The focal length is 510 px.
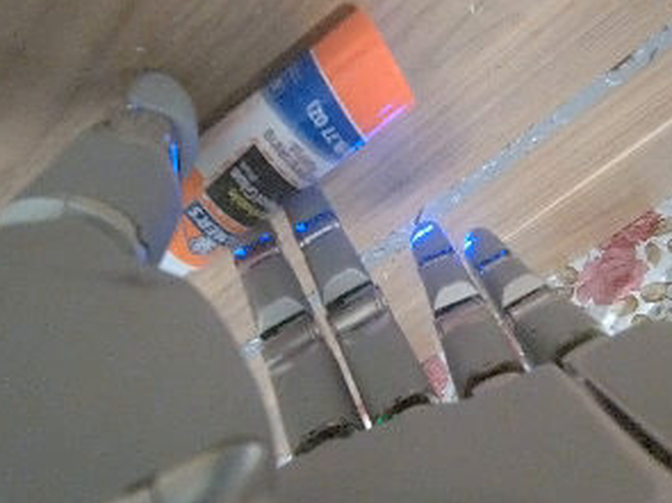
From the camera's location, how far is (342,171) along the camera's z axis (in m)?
0.20

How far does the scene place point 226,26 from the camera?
0.13 meters

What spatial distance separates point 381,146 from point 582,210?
223 mm

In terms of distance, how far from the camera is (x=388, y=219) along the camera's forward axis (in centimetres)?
23.9

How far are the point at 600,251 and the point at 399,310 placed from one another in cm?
22.5

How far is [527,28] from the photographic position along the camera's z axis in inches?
6.86

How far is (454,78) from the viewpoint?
17.9cm

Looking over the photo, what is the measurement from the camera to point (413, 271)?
300mm

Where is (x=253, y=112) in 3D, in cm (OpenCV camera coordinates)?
(-2.0, -3.2, 13.8)

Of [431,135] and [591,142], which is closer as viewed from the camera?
[431,135]

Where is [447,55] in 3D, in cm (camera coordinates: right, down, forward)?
(3.8, -5.9, 16.8)

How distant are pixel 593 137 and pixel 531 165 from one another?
3.9 cm

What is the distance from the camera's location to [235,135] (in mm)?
140

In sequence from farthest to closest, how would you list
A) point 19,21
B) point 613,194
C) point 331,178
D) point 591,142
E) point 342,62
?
point 613,194, point 591,142, point 331,178, point 342,62, point 19,21

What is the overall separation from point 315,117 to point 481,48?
0.07m

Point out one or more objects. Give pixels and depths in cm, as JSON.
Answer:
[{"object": "glue stick", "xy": [292, 130], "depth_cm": 13.8}]

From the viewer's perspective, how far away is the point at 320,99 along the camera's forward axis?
13.5 centimetres

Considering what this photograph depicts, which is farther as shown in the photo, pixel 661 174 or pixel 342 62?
pixel 661 174
